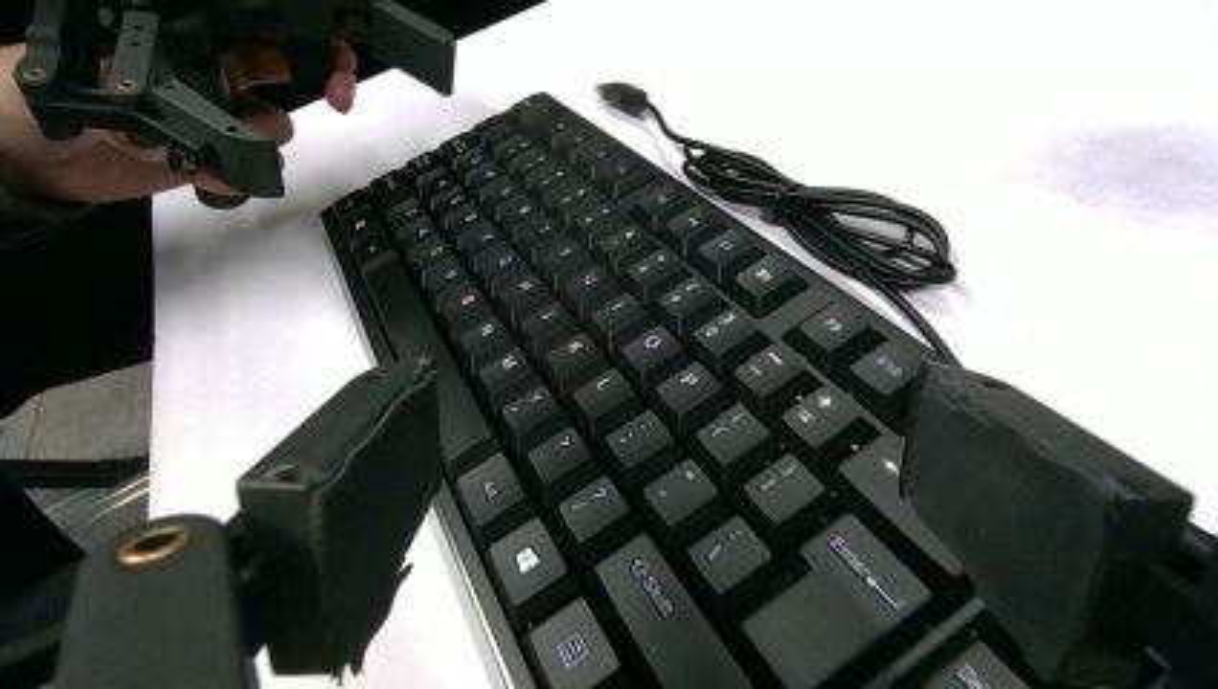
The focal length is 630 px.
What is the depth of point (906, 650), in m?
0.12
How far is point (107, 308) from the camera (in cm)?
107.3
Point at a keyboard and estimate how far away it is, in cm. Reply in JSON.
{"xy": [696, 546], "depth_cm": 13.7}
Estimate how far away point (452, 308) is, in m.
0.22
